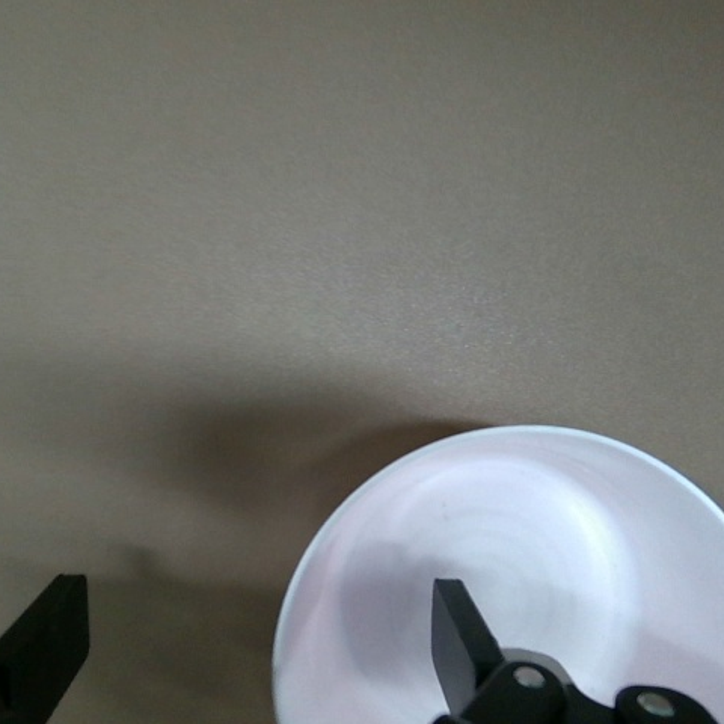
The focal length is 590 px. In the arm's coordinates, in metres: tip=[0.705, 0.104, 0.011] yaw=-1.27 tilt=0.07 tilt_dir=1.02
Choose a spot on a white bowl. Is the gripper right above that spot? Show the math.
White bowl: pixel (598, 561)
Where the gripper would land: (269, 564)
Offset right in the picture ≈ 0.100 m
Offset up in the picture ≈ 0.002 m
Picture right, in the arm's axes = (cos(yaw), sin(yaw)) = (cos(-1.27), sin(-1.27)) = (0.296, -0.955)
Picture up, in the arm's axes = (-sin(yaw), cos(yaw)) = (0.955, 0.296)
Move = offset right × picture right + offset up × picture up = 0.100 × (0.296, -0.955) + 0.002 × (0.955, 0.296) = (0.032, -0.095) m
Target = tip + move = (0.705, 0.104) + (0.032, -0.095) = (0.737, 0.009) m
Length of the move = √(0.032² + (-0.095)²) = 0.100 m
Lined up (within 0.02 m)? 0.100 ≥ 0.02, so no
